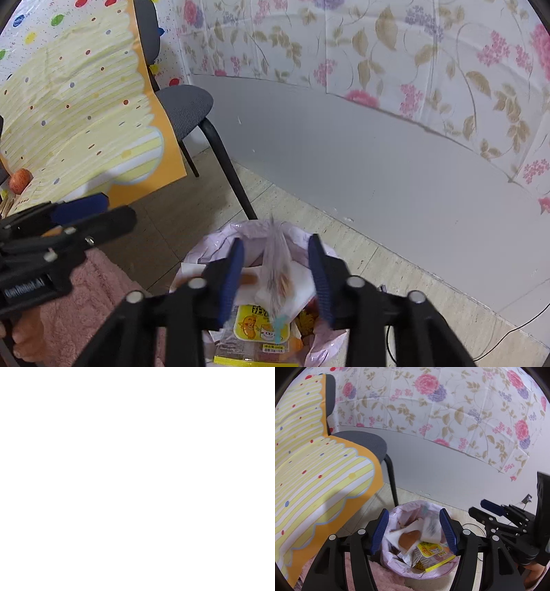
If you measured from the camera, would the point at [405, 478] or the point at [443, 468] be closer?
the point at [443, 468]
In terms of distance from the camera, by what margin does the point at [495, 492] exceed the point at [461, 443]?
approximately 0.093 metres
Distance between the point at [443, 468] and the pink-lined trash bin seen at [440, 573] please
approximately 0.486 metres
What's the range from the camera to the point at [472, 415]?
approximately 0.331 metres
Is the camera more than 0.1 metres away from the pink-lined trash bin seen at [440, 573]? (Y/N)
Y
